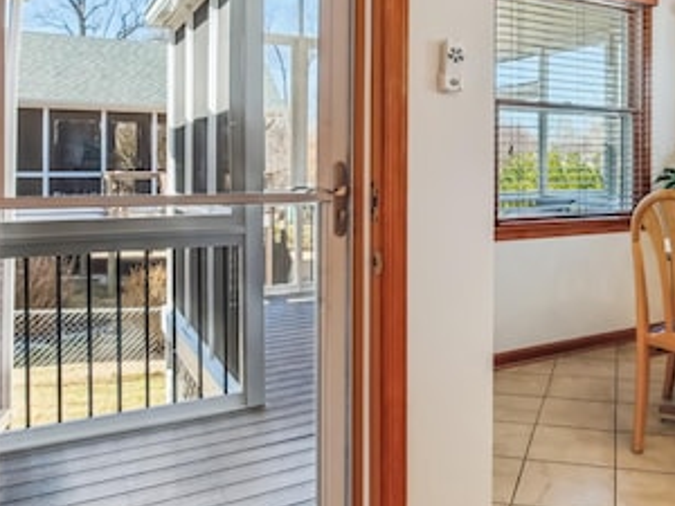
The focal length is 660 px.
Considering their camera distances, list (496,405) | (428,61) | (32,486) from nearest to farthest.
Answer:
(428,61) → (32,486) → (496,405)

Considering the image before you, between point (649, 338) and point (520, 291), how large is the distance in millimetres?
1212

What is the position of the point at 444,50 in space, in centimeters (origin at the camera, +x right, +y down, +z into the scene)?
(26, -51, 158)

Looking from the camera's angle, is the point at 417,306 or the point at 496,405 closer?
the point at 417,306

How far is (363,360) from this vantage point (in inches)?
67.0

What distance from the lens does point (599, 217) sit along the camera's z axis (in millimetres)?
3842

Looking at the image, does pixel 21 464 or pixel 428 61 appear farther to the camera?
pixel 21 464

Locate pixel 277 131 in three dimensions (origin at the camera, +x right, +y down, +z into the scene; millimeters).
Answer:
(-143, -315, 1727)

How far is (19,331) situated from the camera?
200 centimetres

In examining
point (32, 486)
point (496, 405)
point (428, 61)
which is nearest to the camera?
point (428, 61)

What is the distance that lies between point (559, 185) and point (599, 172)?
34 cm

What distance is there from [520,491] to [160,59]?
1.79 metres

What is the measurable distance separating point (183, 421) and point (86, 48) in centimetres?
121

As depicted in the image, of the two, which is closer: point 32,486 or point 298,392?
point 298,392

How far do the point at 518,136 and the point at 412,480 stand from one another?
8.00ft

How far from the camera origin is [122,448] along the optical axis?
245cm

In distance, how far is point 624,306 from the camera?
3956mm

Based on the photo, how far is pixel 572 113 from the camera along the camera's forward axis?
3743mm

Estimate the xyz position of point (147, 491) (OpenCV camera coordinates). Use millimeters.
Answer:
(-551, 717, 2330)

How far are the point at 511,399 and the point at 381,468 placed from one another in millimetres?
1664

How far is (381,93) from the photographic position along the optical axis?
1.56 m

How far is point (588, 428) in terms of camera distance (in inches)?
109

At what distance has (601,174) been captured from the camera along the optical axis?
3.90 metres
